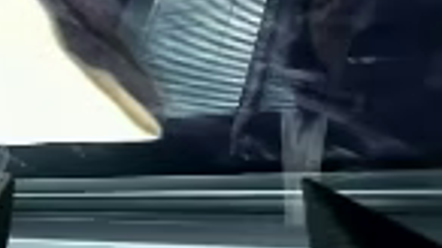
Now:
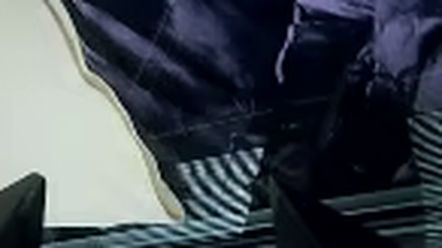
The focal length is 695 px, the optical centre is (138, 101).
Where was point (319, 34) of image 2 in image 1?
out of view
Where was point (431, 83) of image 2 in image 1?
out of view
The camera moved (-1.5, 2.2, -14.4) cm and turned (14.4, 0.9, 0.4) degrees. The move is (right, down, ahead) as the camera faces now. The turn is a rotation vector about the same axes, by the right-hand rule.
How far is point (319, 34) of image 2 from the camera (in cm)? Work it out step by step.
In image 1: out of view, so can't triangulate
Estimated depth ≈ 28.6 cm
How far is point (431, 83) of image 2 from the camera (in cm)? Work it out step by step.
In image 1: out of view, so can't triangulate
Estimated depth ≈ 28.6 cm
